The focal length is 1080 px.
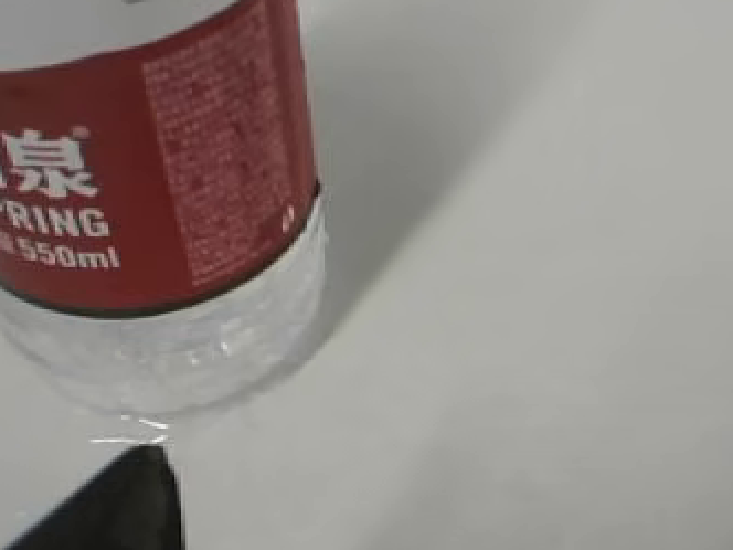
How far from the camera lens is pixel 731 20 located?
0.289m

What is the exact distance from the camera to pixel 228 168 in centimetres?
17.2

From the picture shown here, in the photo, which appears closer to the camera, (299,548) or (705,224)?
(299,548)

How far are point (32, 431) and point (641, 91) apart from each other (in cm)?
16.3

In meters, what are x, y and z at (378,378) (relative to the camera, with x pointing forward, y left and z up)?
(0.214, -0.002, -0.020)

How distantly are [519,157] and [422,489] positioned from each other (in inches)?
3.67

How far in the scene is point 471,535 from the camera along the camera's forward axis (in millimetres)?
189

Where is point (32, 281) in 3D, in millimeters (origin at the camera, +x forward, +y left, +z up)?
(183, 54, -1)

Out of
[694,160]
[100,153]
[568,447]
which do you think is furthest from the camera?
[694,160]

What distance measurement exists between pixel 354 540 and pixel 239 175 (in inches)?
2.61

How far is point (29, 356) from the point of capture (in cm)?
20.5

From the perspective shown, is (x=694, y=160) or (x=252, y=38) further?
(x=694, y=160)

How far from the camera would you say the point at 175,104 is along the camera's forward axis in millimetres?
159

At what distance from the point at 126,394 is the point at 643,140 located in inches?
5.29

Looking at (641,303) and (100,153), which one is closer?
(100,153)

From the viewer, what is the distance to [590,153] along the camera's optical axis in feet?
0.838

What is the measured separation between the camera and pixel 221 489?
200 mm

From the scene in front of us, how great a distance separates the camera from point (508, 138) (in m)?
0.261

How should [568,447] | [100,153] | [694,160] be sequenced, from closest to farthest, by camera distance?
[100,153] < [568,447] < [694,160]

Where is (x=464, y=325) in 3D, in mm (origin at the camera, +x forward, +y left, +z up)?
(221, -20, -10)

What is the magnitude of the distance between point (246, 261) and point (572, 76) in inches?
4.93

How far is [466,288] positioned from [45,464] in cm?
8.8

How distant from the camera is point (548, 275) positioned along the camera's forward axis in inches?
9.05
